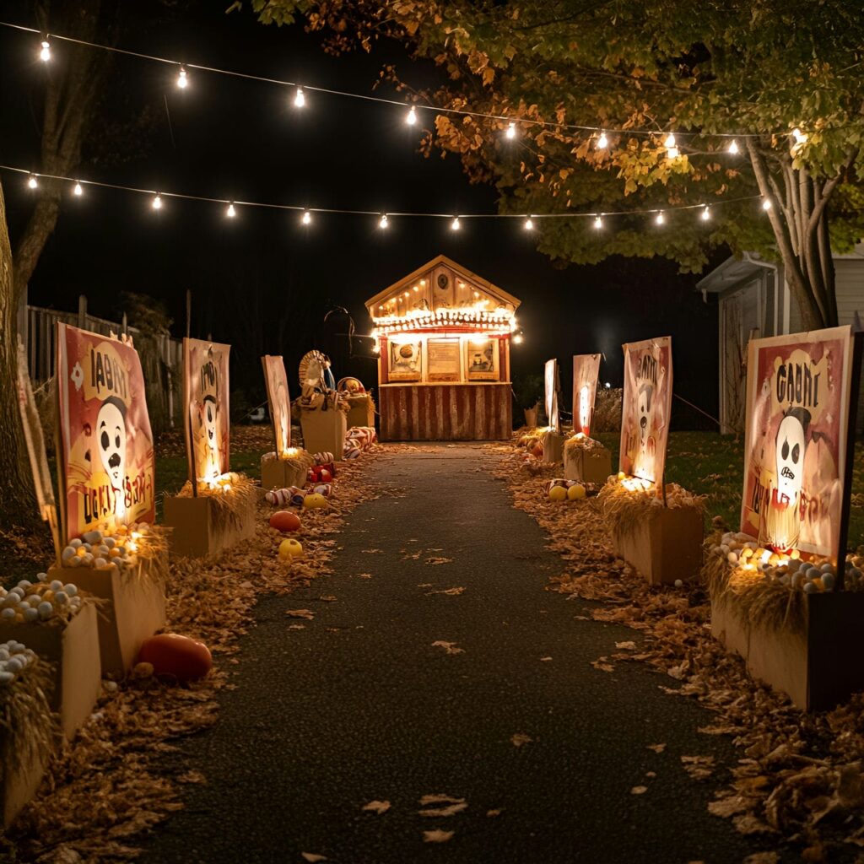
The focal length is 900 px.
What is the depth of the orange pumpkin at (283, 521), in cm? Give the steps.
Opposite edges: (269, 521), (300, 521)
True size ≈ 31.8 cm
Size in the image = 300 − 269 = 31 px
Distance from the camera = focal length × true size / size in the image = 900 × 31.8 / 31 = 923.2 cm
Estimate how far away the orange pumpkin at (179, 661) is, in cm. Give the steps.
Opposite edges: (139, 649), (211, 666)
True size ≈ 38.7 cm
Size in the image = √((211 − 139)² + (666 − 649)²) = 74 px
Distance from the camera = focal length × true size / size in the image = 900 × 38.7 / 74 = 470.7 cm
